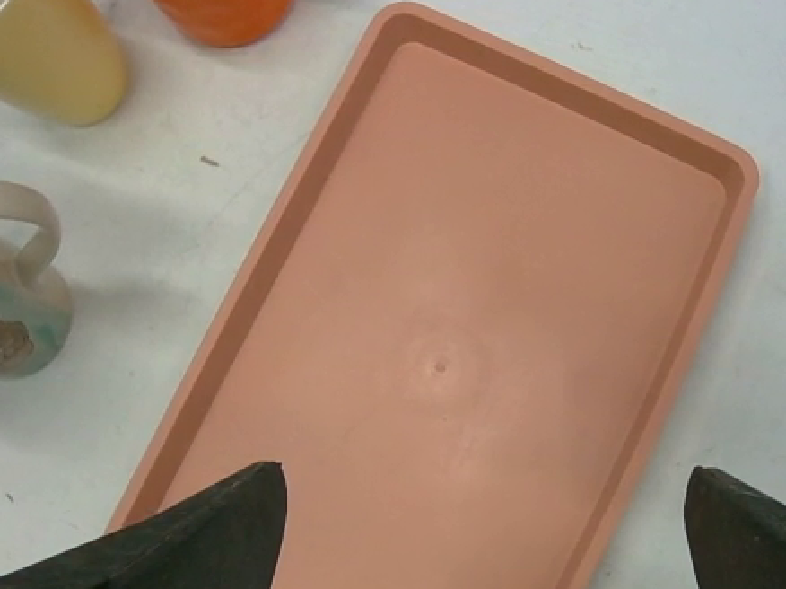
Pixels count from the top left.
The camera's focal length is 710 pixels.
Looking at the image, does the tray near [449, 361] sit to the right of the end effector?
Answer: No.
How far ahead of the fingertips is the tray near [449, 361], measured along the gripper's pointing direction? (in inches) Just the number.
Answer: 6.9
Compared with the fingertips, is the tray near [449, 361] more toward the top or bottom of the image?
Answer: Top.
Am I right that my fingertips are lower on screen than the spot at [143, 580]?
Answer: No.
